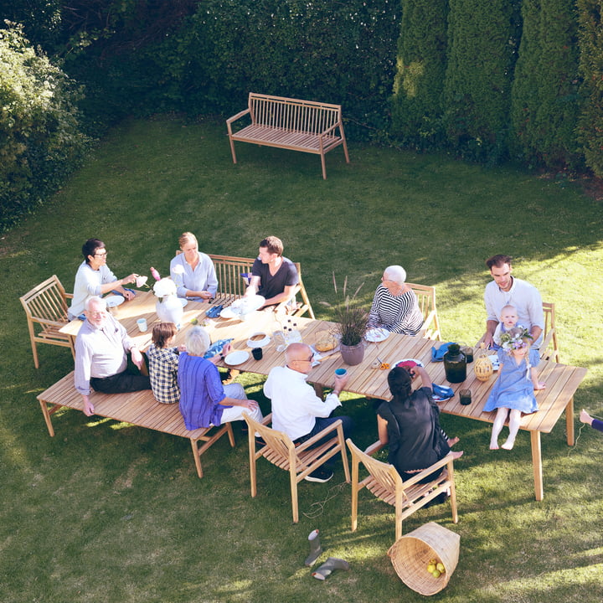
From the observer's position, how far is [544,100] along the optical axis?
452 inches

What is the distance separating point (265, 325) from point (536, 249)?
4.67 meters

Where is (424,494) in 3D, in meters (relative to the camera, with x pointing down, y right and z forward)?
(1.61, 1.03, 5.80)

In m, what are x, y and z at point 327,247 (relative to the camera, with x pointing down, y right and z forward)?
(-0.84, 0.40, 10.79)

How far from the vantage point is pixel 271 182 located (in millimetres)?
12844

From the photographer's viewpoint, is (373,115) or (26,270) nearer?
(26,270)

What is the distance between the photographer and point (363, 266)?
1023cm

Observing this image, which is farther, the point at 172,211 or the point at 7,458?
the point at 172,211

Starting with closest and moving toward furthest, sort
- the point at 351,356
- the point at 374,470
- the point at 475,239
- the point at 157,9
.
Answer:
the point at 374,470 → the point at 351,356 → the point at 475,239 → the point at 157,9

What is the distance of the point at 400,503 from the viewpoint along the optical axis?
5613 millimetres

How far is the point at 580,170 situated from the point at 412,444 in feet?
25.9

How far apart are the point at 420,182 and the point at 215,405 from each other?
7056 millimetres

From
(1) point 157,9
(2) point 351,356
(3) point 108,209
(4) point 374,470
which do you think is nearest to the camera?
(4) point 374,470

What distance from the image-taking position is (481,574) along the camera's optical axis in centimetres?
564

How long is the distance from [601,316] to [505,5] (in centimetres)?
592

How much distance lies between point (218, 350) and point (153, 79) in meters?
10.7

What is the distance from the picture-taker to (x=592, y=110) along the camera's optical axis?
36.0 feet

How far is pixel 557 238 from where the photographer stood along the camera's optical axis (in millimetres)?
10336

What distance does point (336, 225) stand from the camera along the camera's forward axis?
1134cm

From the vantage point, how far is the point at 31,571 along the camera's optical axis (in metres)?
6.12

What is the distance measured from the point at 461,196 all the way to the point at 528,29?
2.87 m

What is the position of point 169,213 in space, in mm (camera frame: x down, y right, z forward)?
(-1537, -2316, 12188)

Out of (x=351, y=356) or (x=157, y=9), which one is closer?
(x=351, y=356)
